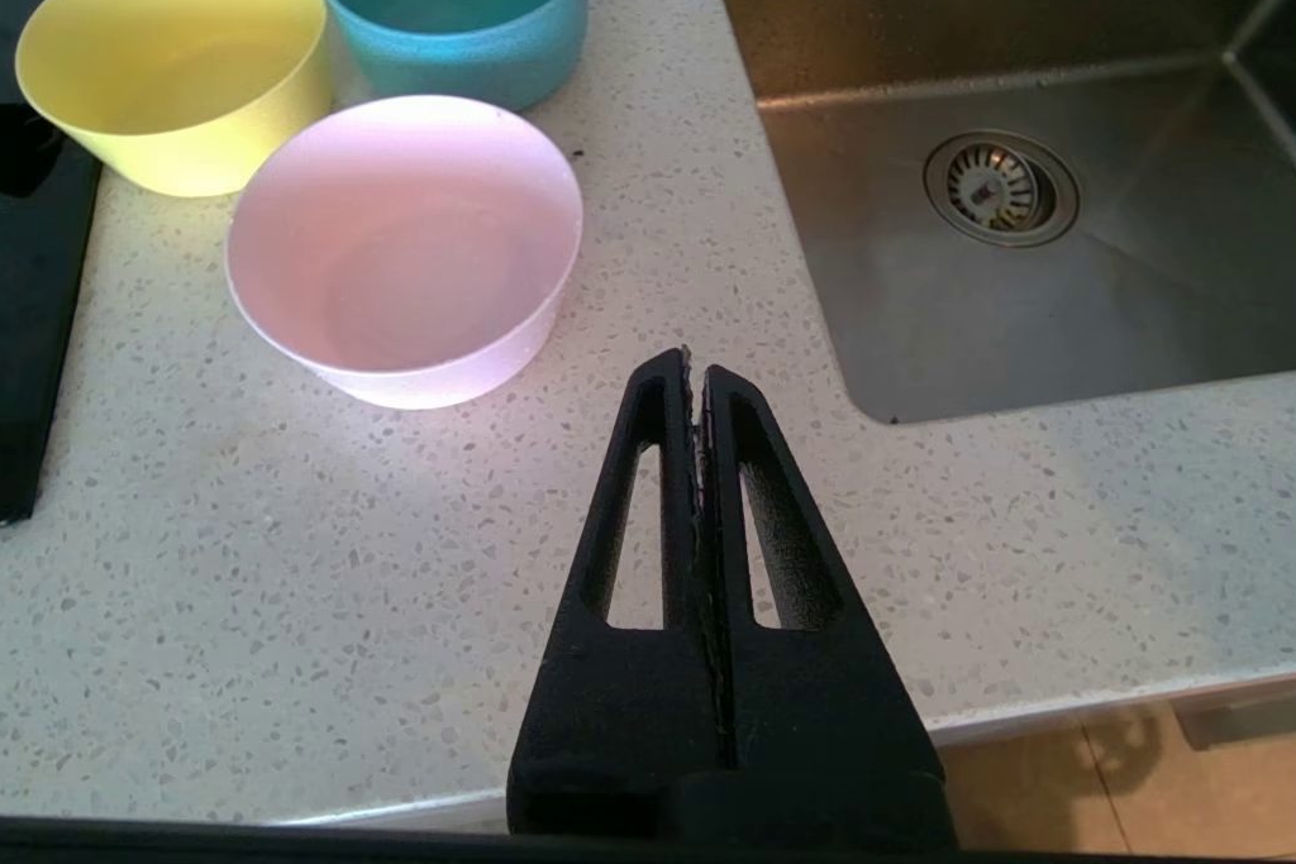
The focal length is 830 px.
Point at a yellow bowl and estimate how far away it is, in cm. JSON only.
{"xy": [175, 66], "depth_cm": 36.4}
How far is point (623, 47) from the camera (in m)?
0.366
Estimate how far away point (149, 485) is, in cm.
28.4
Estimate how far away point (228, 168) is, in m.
0.330
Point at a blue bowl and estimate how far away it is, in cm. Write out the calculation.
Pixel: (453, 12)
Endpoints: (341, 33), (586, 33)
Span in pixels = 586 - 341 = 245 px
Physical span ≈ 9.9 cm
Depth = focal length × physical span / span in pixels = 830 × 9.9 / 245 = 33.5 cm
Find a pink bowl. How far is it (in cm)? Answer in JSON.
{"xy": [405, 248], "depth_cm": 31.2}
